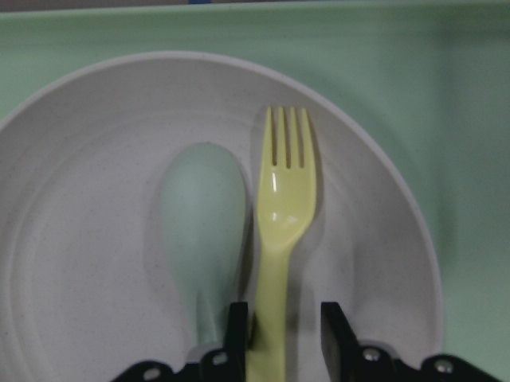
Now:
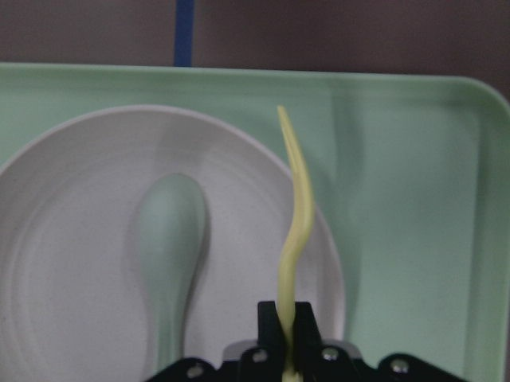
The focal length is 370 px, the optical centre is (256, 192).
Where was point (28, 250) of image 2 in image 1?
[26, 249]
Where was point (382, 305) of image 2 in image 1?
[470, 293]
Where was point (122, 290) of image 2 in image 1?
[146, 291]
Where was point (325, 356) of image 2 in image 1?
on the gripper
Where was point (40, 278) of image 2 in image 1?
[45, 283]
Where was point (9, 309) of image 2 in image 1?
[11, 322]
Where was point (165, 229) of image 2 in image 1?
[196, 214]
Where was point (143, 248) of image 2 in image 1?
[169, 240]
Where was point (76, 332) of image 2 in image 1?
[95, 344]
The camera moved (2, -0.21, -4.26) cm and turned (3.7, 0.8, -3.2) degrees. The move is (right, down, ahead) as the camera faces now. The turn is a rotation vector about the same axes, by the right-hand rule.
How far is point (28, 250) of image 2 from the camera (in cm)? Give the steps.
In image 1: (26, 249)
Lens distortion: small
With the camera's turn undone = (26, 249) rotated by (-3.7, -0.8, 3.2) degrees = (13, 261)
Disparity in x = 13 - 28 = -15 px
Pixels from centre = 13 - 256 = -243 px
Depth = (focal length × move right - pixels from centre × move ahead) / disparity = (370 × 2 - (-243) × (-4.26)) / (-15) = (740 - 1035.18) / (-15) = -295.18 / (-15) = 19.7 cm
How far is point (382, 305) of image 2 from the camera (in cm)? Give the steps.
In image 1: (470, 293)
Lens distortion: small
With the camera's turn undone = (470, 293) rotated by (-3.7, -0.8, 3.2) degrees = (461, 330)
Disparity in x = 461 - 382 = 79 px
Pixels from centre = 461 - 256 = 205 px
Depth = (focal length × move right - pixels from centre × move ahead) / disparity = (370 × 2 - 205 × (-4.26)) / 79 = (740 - (-873.3)) / 79 = 1613.3 / 79 = 20.4 cm
